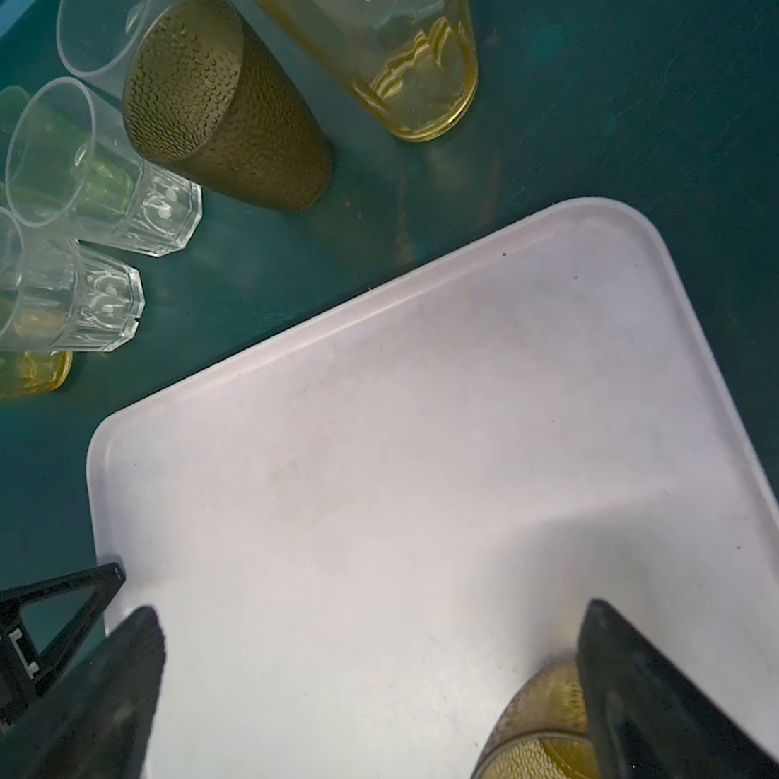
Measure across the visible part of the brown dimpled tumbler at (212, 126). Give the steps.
True size ≈ 7.2 cm
Edges: (163, 166), (283, 71)
Size in the image = √((283 − 163)² + (166 − 71)²) = 153 px
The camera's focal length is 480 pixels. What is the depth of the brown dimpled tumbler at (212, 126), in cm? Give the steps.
Depth = focal length × true size ÷ size in the image = 480 × 7.2 ÷ 153 = 22.6 cm
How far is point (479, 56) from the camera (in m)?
0.260
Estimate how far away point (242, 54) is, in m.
0.208
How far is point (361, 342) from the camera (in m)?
0.273
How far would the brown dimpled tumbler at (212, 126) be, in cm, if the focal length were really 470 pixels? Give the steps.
Depth = focal length × true size ÷ size in the image = 470 × 7.2 ÷ 153 = 22.1 cm
